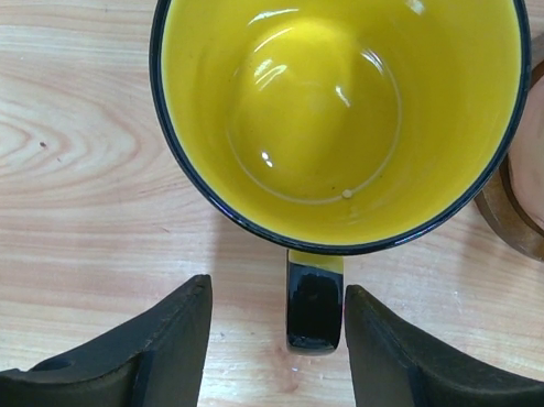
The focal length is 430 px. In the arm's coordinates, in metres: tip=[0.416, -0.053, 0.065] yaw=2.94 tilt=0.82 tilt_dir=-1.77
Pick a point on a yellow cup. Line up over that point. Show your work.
Yellow cup: pixel (339, 106)
Spot straight below the gripper: (277, 272)
Offset right in the picture ≈ 0.020 m
Offset up in the picture ≈ 0.064 m
Picture right, in the arm's axes = (cos(yaw), sin(yaw)) = (cos(2.94), sin(2.94)) = (-0.980, 0.200)
Picture up, in the arm's axes = (-sin(yaw), cos(yaw)) = (-0.200, -0.980)
Move = offset right * picture right + offset up * picture up = 0.020 * (-0.980, 0.200) + 0.064 * (-0.200, -0.980) = (-0.032, -0.059) m
Goal = tip + move = (0.416, -0.053) + (-0.032, -0.059) = (0.384, -0.112) m
Distance to move = sqrt((-0.032)^2 + (-0.059)^2) = 0.067 m
Lined up before moving (within 0.02 m)? 0.067 >= 0.02, so no
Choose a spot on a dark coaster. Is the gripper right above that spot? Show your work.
Dark coaster: pixel (498, 205)
Spot straight below the gripper: (277, 272)
Offset right in the picture ≈ 0.095 m
Offset up in the picture ≈ 0.033 m
Picture right, in the arm's axes = (cos(yaw), sin(yaw)) = (cos(2.94), sin(2.94)) = (-0.980, 0.200)
Picture up, in the arm's axes = (-sin(yaw), cos(yaw)) = (-0.200, -0.980)
Move = offset right * picture right + offset up * picture up = 0.095 * (-0.980, 0.200) + 0.033 * (-0.200, -0.980) = (-0.100, -0.013) m
Goal = tip + move = (0.416, -0.053) + (-0.100, -0.013) = (0.316, -0.066) m
Distance to move = sqrt((-0.100)^2 + (-0.013)^2) = 0.101 m
Lined up (within 0.02 m)? 0.101 >= 0.02, so no
